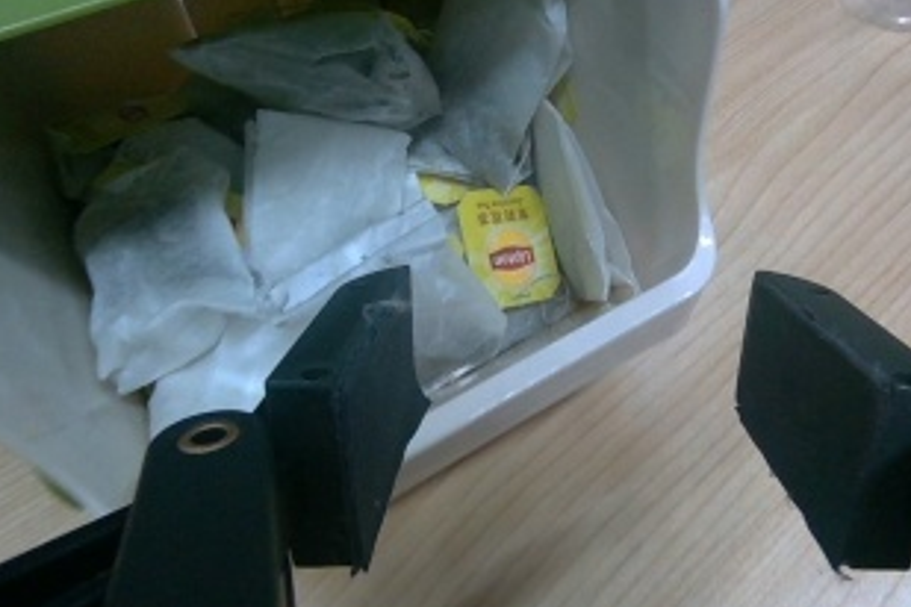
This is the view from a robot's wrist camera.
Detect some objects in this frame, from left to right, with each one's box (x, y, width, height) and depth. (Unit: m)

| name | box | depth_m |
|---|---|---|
| yellow tea bag tag | [47, 91, 139, 62] | 0.167 |
| tea bag | [74, 150, 180, 242] | 0.139 |
| tea bag | [174, 12, 265, 118] | 0.153 |
| tea bag | [245, 112, 171, 180] | 0.150 |
| yellow tea bag tag | [419, 171, 53, 38] | 0.174 |
| yellow tea bag tag | [457, 186, 103, 123] | 0.179 |
| tea bag | [504, 283, 71, 65] | 0.178 |
| tea bag | [534, 100, 103, 204] | 0.167 |
| yellow tea bag tag | [548, 74, 30, 50] | 0.171 |

